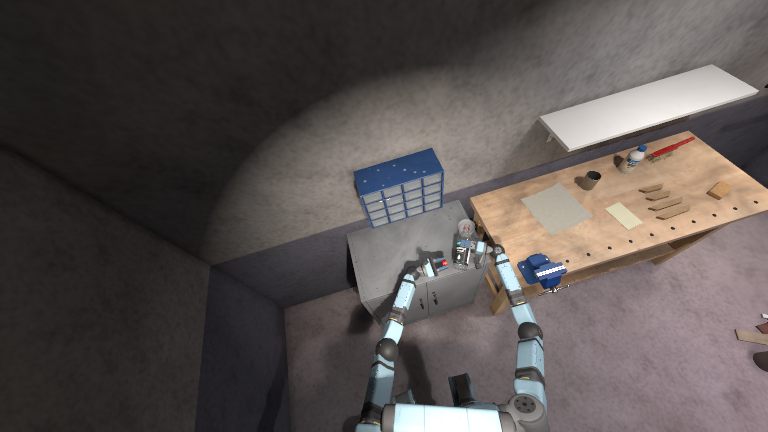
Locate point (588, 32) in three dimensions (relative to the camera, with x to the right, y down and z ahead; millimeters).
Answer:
(786, -705, 1087)

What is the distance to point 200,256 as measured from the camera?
159.8 cm

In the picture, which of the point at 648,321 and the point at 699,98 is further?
the point at 648,321

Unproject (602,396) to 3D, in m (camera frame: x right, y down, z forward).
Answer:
(1.451, 1.198, 1.879)

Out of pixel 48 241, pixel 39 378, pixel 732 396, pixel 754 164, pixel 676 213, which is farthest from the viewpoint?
pixel 754 164

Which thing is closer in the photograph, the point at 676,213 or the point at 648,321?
the point at 676,213

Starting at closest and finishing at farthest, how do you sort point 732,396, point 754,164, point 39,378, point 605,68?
1. point 39,378
2. point 605,68
3. point 732,396
4. point 754,164

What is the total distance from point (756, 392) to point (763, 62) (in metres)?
1.968

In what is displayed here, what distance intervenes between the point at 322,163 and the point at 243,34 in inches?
22.00

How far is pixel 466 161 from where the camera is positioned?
1.524m

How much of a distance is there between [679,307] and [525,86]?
85.46 inches

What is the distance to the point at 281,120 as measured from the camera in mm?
1055

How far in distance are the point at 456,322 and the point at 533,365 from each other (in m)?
1.209

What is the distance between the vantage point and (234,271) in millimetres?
1817

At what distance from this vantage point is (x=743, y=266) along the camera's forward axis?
2.163 meters

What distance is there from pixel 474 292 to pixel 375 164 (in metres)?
1.215

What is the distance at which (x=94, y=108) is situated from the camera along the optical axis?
864 millimetres

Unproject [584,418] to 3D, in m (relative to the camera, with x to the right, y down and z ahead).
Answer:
(1.299, 1.312, 1.834)

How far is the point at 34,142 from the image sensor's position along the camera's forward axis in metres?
0.898

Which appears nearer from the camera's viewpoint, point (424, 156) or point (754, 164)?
point (424, 156)

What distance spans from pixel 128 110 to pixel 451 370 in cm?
230.1

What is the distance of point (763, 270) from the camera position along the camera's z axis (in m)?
2.128

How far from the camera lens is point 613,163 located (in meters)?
1.797
